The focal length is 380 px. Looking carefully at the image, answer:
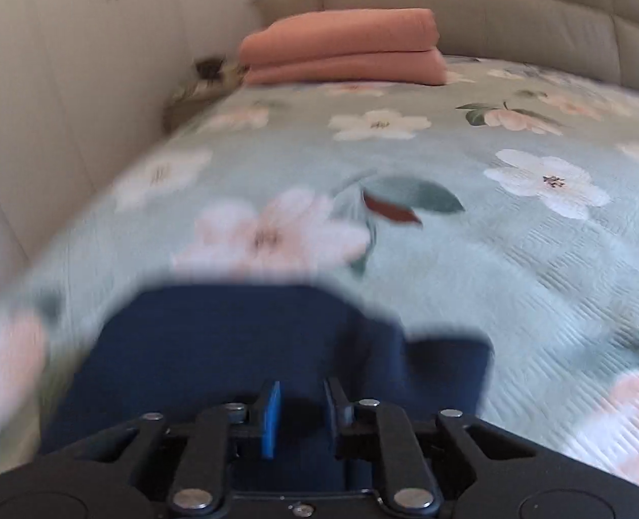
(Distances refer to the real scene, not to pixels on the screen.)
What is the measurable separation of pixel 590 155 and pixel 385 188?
46.1 cm

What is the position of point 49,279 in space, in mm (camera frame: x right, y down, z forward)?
(-358, 17, 409)

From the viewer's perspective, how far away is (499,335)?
279 millimetres

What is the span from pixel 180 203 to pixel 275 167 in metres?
0.156

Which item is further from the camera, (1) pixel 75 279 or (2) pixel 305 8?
(2) pixel 305 8

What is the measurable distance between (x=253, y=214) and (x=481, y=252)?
0.270m

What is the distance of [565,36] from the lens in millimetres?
1147

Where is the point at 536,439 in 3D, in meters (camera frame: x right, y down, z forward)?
(0.151, 0.118, 0.204)

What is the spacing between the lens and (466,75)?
1.080 m

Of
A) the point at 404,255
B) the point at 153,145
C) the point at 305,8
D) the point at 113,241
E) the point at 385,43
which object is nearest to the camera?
the point at 404,255

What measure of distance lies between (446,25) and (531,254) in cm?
138.1

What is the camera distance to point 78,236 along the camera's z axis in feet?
1.594

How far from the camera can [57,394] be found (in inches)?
10.40

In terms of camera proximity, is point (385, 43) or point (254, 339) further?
point (385, 43)

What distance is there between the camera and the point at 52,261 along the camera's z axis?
44.3 cm

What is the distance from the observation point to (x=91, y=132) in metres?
1.248

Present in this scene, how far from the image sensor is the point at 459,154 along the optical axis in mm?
565

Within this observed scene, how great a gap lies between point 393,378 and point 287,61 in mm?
1112

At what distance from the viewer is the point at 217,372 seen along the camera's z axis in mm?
150

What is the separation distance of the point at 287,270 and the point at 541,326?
244mm

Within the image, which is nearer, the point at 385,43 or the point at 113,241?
the point at 113,241

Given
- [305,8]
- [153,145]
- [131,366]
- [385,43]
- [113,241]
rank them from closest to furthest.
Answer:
[131,366] < [113,241] < [385,43] < [305,8] < [153,145]

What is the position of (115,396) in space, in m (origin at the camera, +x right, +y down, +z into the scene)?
(-0.088, 0.057, 0.137)
